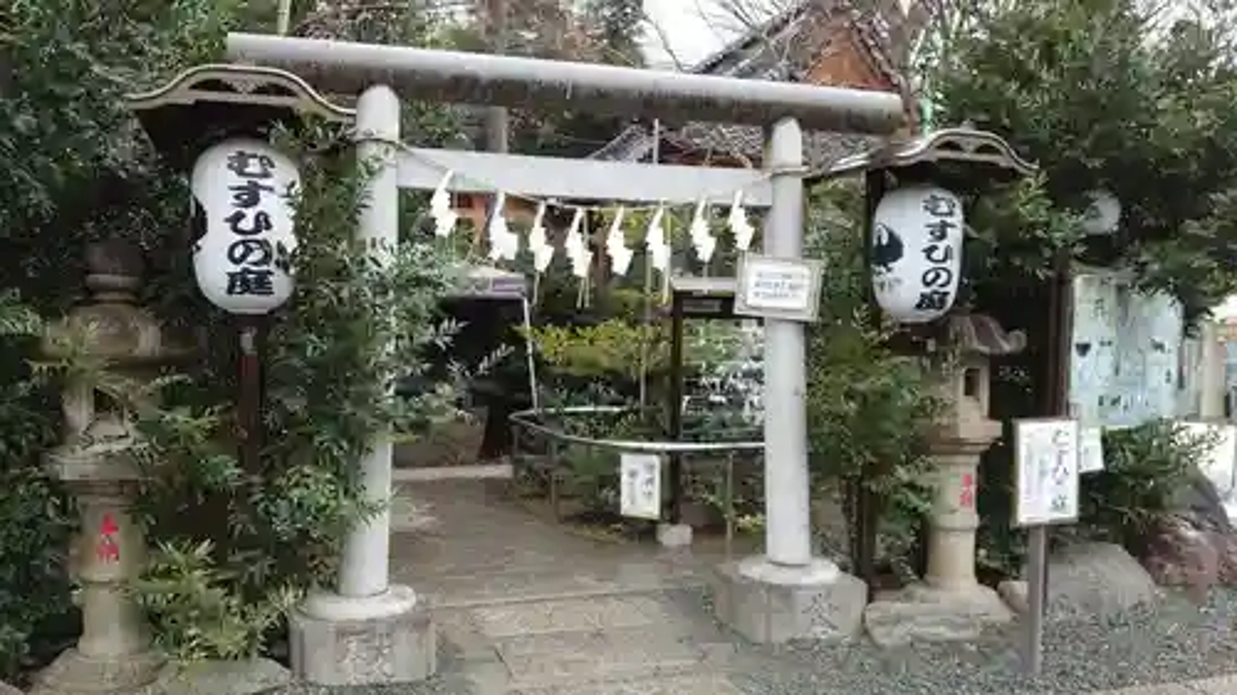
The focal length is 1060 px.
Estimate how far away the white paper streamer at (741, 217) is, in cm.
612.9
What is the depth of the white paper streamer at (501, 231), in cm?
558.0
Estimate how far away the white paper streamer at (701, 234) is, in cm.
607.4
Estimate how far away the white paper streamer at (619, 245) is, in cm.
597.3
